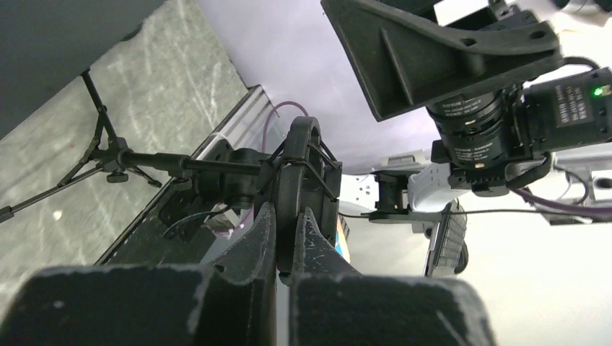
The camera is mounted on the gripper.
Q: What's the camera depth reading for the spot at pixel (464, 73)?
A) 178 millimetres
B) 52 millimetres
C) 78 millimetres
D) 118 millimetres
A: A
Q: For my depth test, please say which of the spot at pixel (421, 244) and the spot at pixel (197, 25) is the farther object.
A) the spot at pixel (421, 244)
B) the spot at pixel (197, 25)
A: A
Q: Give the depth of the spot at pixel (215, 284) relative to the camera.
A) 37 millimetres
B) 23 millimetres
A: A
